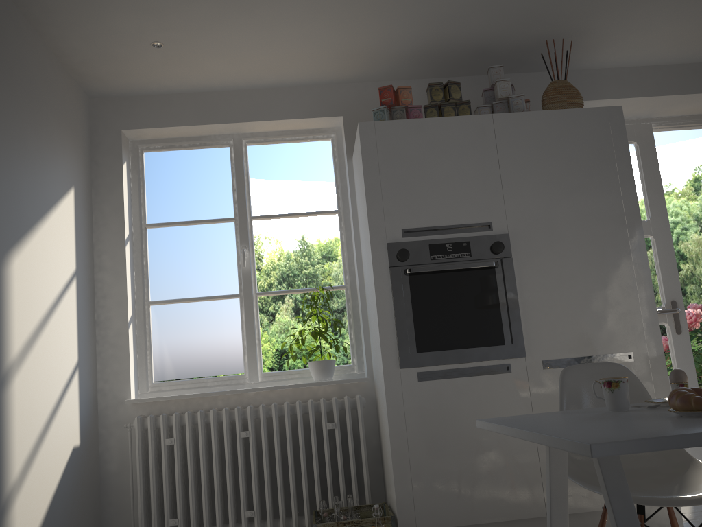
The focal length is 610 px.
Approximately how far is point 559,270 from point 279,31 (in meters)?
1.83

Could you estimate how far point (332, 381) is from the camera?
3263 mm

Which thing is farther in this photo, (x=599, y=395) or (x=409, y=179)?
(x=409, y=179)

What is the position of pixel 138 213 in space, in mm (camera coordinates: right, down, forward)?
(-1260, -439, 3595)

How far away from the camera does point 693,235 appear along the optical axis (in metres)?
12.2

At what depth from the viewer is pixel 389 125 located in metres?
3.06

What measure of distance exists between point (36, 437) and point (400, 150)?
209 centimetres

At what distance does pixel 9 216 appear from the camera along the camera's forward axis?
245cm

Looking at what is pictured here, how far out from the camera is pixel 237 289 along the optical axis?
3.59m

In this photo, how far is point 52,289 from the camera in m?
2.80

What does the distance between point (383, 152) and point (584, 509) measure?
1.95m

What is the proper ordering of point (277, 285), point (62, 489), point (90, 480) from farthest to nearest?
point (277, 285) > point (90, 480) > point (62, 489)

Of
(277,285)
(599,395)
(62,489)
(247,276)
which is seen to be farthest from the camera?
(277,285)

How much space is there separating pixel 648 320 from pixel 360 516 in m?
1.72

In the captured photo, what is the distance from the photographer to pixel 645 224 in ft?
12.9

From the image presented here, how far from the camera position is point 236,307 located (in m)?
3.57

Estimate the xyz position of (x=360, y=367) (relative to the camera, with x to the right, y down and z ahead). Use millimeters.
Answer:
(54, 465, 3524)

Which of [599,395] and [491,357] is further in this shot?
[491,357]

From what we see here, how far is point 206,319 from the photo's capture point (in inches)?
140

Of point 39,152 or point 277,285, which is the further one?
point 277,285

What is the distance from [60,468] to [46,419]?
264mm

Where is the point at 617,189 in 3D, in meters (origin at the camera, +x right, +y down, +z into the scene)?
(1.35, -0.49, 3.07)

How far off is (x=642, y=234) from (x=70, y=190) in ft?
9.55
